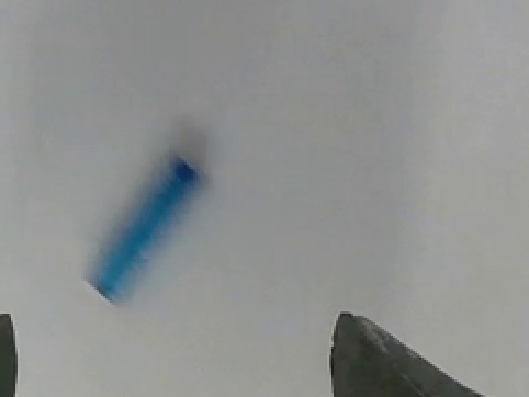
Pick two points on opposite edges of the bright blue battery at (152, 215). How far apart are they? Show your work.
Physical size: about 5.1 cm
Edge pixels: (99, 291), (204, 141)
Size in the image = sqrt((204 - 99)^2 + (291 - 141)^2) = 183 px
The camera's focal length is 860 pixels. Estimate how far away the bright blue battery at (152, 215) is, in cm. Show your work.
Distance from the camera = focal length * physical size / size in the image = 860 * 5.1 / 183 = 24.0 cm
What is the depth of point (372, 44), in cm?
21.0
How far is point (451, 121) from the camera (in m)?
0.21
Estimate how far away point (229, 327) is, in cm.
23.3
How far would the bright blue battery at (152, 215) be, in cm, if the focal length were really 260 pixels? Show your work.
Distance from the camera = focal length * physical size / size in the image = 260 * 5.1 / 183 = 7.2 cm
